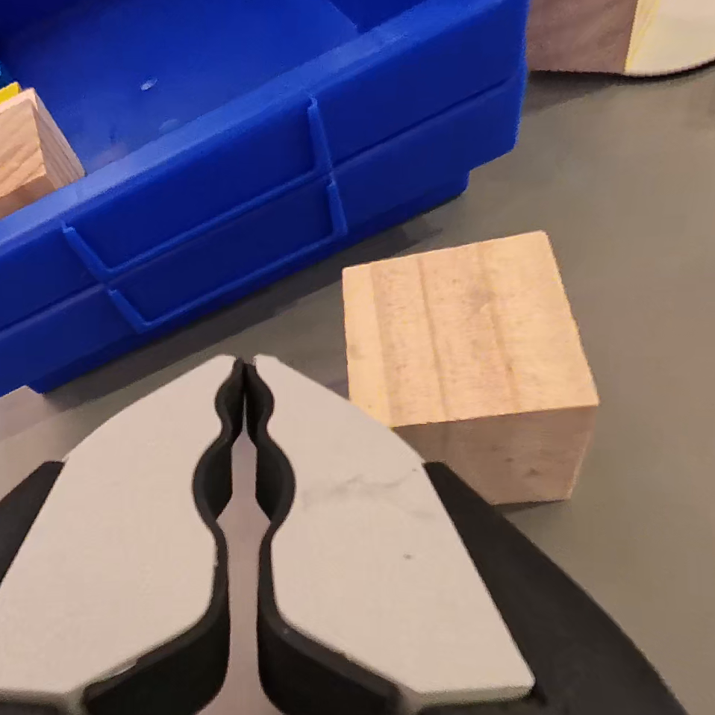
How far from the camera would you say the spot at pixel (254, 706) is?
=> Estimated at 148 mm.
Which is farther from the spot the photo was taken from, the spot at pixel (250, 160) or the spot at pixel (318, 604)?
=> The spot at pixel (250, 160) is the farther one.
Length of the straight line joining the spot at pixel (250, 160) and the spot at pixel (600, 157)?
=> About 138 mm apart.
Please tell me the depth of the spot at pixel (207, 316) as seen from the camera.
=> Estimated at 234 mm.
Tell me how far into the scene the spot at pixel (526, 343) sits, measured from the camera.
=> It's 142 mm away.
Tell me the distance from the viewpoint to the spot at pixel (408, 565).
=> 78 mm.
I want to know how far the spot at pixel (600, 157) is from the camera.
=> Approximately 248 mm.
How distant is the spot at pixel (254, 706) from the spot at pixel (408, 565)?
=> Looks like 102 mm.
